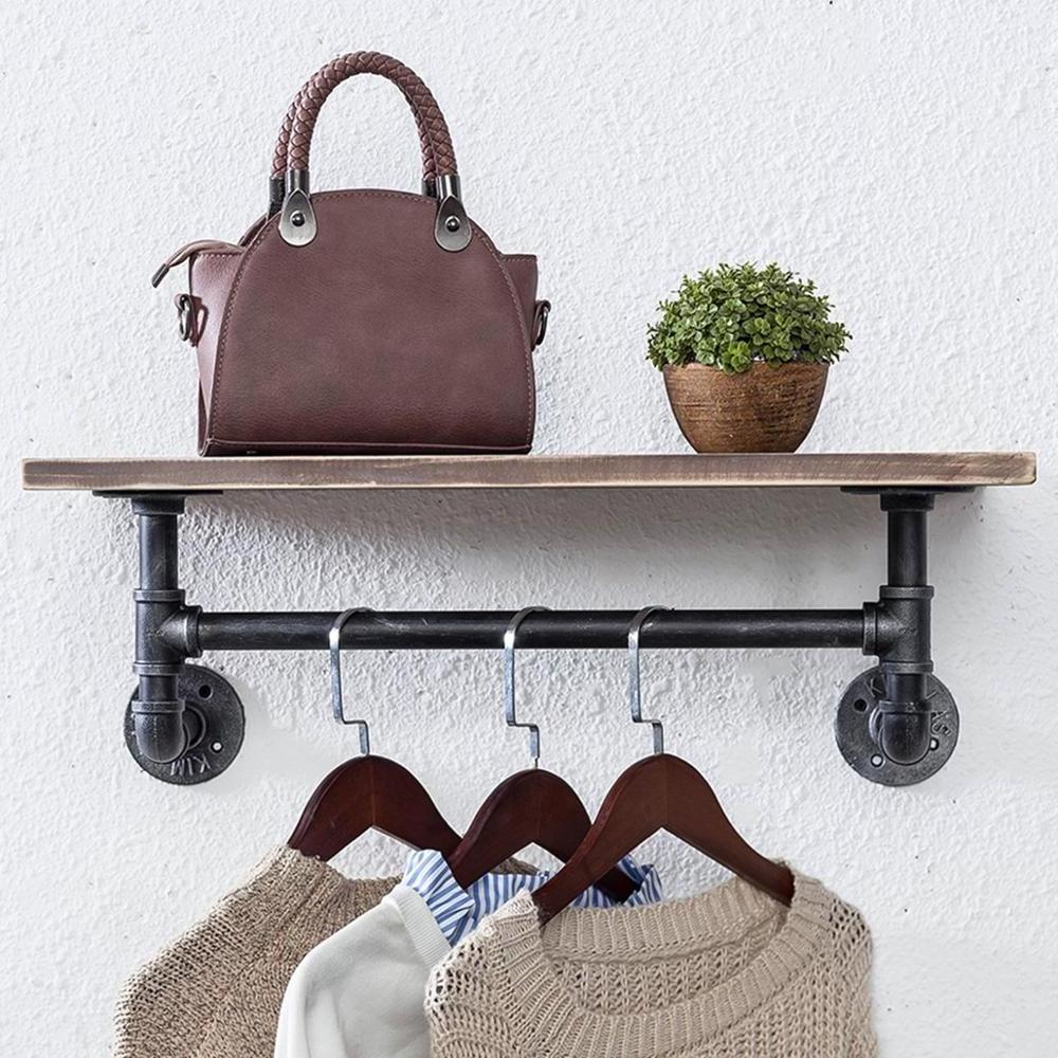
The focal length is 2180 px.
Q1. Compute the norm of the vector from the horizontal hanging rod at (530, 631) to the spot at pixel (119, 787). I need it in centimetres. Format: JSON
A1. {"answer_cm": 38.4}

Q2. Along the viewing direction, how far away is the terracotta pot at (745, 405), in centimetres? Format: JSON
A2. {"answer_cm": 145.6}

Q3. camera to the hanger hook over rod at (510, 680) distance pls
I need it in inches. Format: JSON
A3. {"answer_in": 59.3}

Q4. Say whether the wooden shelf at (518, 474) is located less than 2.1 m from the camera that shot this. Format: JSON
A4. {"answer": true}

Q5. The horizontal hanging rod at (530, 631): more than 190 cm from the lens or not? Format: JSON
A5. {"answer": false}

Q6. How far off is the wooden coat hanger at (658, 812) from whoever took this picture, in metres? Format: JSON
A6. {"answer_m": 1.468}

